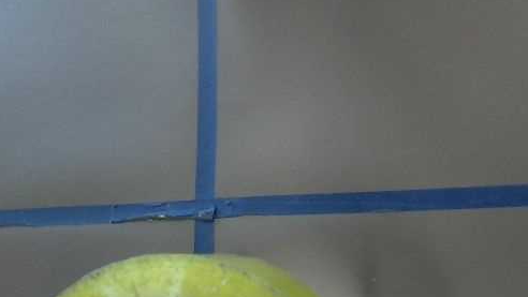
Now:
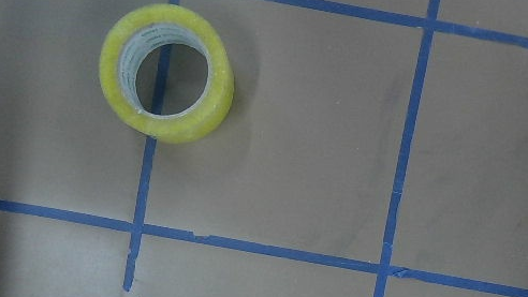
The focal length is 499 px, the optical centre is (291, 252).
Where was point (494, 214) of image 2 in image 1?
out of view
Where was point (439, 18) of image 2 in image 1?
out of view
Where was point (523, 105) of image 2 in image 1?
out of view
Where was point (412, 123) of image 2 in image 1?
out of view
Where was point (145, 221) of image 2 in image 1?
out of view
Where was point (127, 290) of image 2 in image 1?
out of view
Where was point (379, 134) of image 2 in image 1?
out of view
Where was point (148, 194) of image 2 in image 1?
out of view
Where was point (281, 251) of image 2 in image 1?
out of view
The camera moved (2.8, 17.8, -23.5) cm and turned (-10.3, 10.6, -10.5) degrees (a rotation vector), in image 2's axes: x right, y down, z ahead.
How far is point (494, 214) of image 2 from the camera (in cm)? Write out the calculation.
Match in image 1: out of view, so can't triangulate
Estimated depth ~ 48.4 cm
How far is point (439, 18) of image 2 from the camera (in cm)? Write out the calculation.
Match in image 1: out of view, so can't triangulate
Estimated depth ~ 46.7 cm
